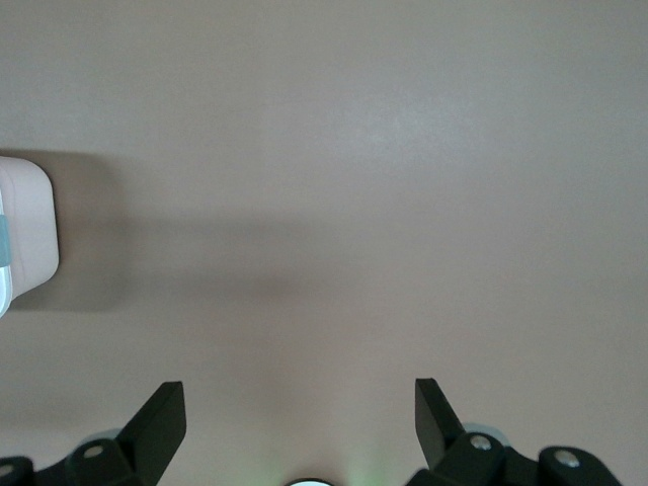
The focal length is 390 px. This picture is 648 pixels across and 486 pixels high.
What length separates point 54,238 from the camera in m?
0.597

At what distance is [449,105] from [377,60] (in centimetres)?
12.4

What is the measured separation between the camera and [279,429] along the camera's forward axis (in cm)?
68.9

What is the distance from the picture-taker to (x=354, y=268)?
62.6 cm

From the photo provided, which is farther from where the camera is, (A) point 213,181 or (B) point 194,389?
(B) point 194,389

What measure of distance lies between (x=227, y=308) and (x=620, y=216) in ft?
2.088

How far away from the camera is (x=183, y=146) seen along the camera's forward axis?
1.940ft

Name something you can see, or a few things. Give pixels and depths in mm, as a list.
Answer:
- box [25,238]: 528 mm

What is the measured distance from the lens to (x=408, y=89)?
56.9 cm

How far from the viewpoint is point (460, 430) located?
4.57 inches

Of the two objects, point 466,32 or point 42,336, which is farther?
point 42,336

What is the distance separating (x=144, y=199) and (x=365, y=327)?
0.406 meters

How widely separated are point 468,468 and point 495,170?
1.861 ft

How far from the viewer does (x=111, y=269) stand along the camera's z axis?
63.3 centimetres

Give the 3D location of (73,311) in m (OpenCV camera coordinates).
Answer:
(-0.424, 0.112, 0.650)

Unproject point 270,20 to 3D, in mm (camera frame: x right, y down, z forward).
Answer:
(-79, -318, 553)

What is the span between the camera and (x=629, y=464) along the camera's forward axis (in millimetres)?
690

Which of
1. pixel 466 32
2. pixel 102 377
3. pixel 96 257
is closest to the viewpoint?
pixel 466 32
